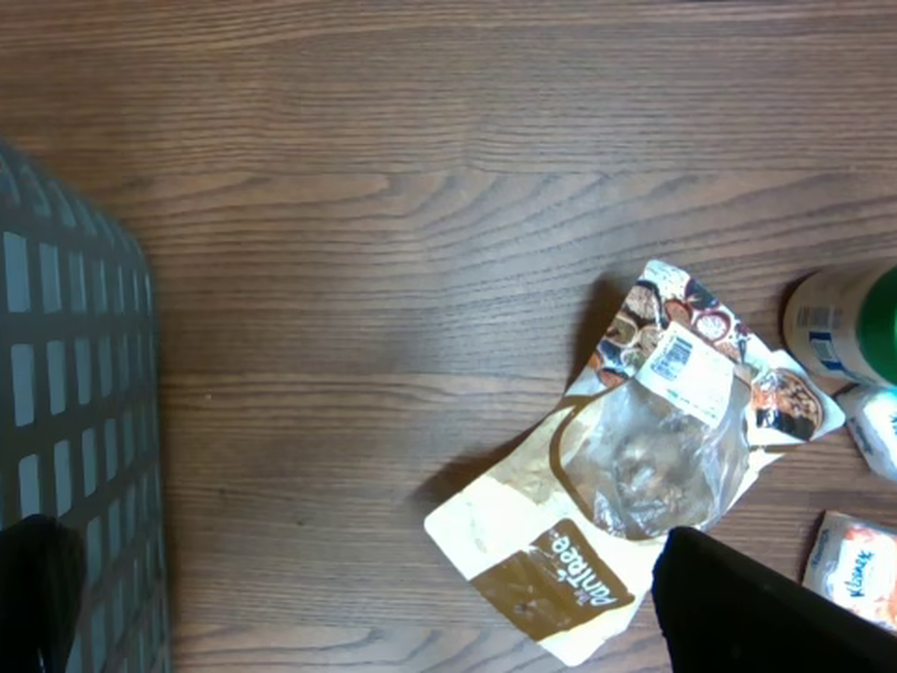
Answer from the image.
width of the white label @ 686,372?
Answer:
4.8 cm.
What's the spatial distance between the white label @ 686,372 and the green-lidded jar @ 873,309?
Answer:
8.8 cm.
